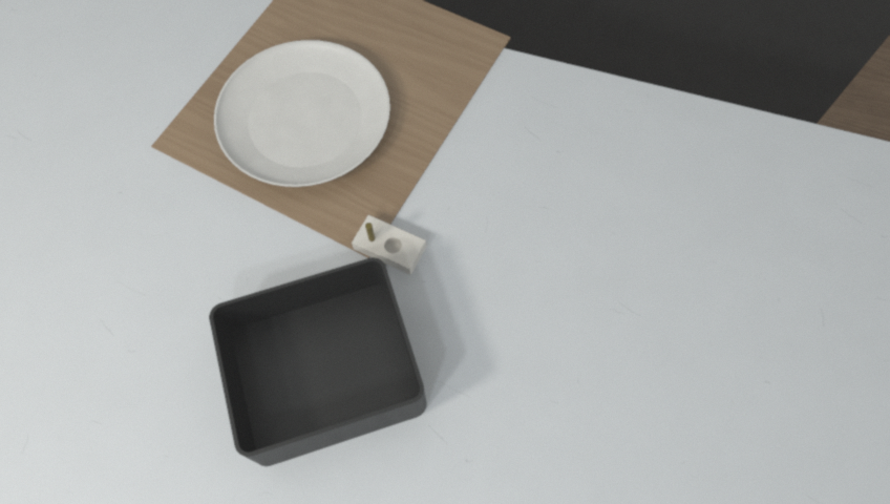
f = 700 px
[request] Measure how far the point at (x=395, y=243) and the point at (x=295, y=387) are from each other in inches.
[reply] 6.7 inches
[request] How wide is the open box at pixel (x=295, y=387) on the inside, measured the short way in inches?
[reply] 5.2 inches
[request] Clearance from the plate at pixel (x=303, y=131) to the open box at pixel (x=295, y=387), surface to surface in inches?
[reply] 4.5 inches
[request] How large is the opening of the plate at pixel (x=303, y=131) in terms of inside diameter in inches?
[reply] 7.2 inches
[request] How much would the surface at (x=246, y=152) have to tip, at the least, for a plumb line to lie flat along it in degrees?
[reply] 69 degrees
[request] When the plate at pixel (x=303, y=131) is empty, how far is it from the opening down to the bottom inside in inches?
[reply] 0.6 inches
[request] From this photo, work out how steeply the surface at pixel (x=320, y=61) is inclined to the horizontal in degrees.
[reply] 21 degrees
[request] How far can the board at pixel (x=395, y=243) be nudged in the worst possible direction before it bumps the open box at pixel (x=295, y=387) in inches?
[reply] 0.7 inches
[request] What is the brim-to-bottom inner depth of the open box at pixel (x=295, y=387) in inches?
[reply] 2.3 inches
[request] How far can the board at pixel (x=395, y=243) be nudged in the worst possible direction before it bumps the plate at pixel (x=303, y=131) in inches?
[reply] 2.1 inches
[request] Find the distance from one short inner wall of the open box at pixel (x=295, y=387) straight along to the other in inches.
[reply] 6.1 inches
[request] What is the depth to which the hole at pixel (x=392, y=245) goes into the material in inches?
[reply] 0.4 inches
